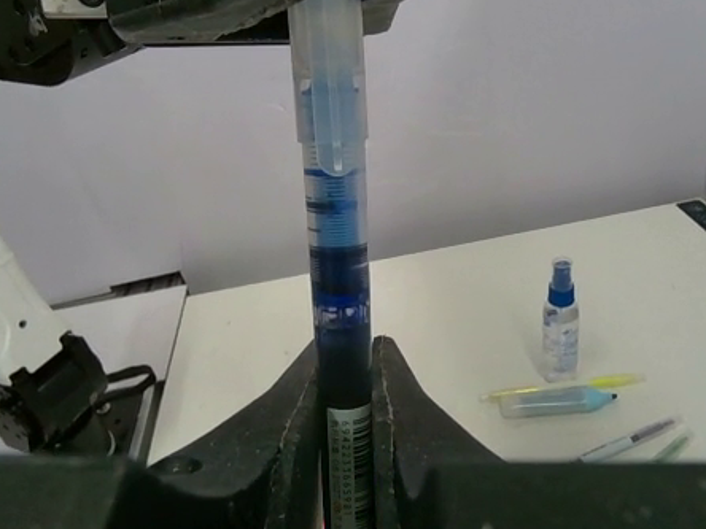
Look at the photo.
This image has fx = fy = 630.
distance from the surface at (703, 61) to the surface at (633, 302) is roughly 13.4 inches
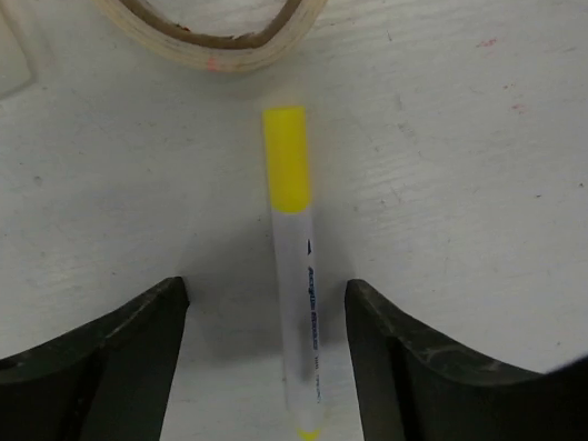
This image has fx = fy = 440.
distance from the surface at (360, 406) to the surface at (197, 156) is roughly 3.4 inches
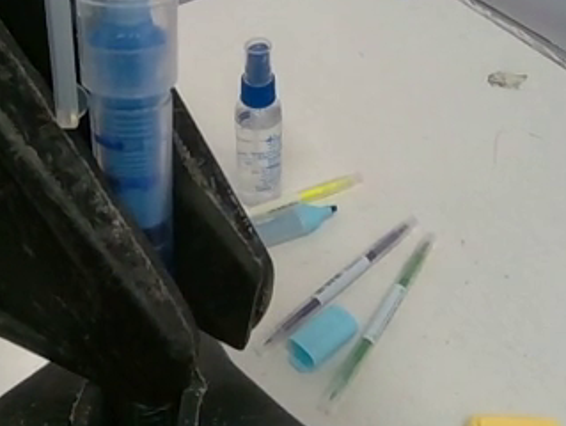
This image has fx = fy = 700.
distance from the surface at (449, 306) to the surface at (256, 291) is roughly 15.3 inches
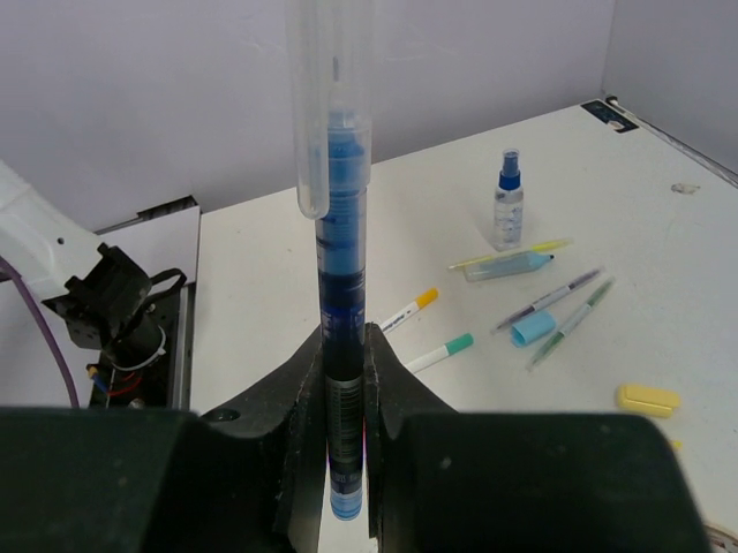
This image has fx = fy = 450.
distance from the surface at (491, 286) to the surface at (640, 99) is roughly 18.2 inches
